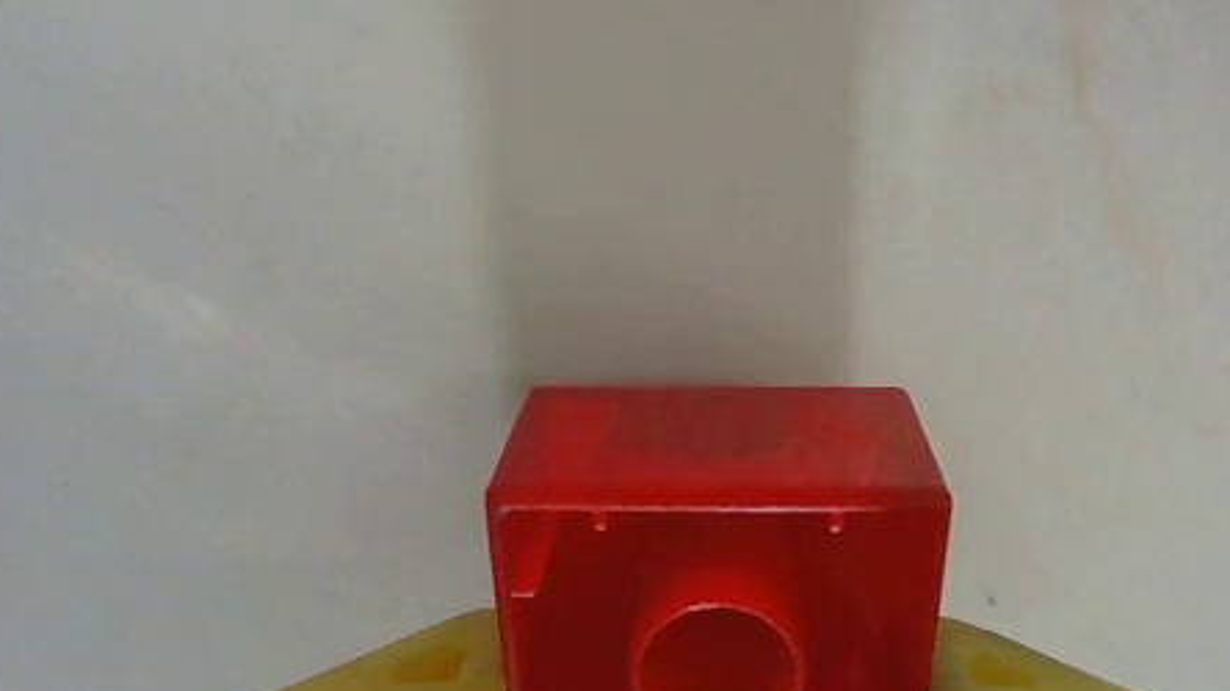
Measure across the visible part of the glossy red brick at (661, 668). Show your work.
True size ≈ 3.0 cm
Opposite edges: (507, 668), (930, 668)
Size in pixels = 930 − 507 = 423 px
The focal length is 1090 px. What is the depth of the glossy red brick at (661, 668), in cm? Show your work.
Distance = focal length × true size ÷ size in pixels = 1090 × 3.0 ÷ 423 = 7.7 cm
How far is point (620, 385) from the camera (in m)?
0.108
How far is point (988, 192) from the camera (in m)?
0.103
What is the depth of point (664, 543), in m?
0.076
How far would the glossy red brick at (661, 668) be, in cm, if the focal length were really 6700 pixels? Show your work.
Distance = focal length × true size ÷ size in pixels = 6700 × 3.0 ÷ 423 = 47.5 cm
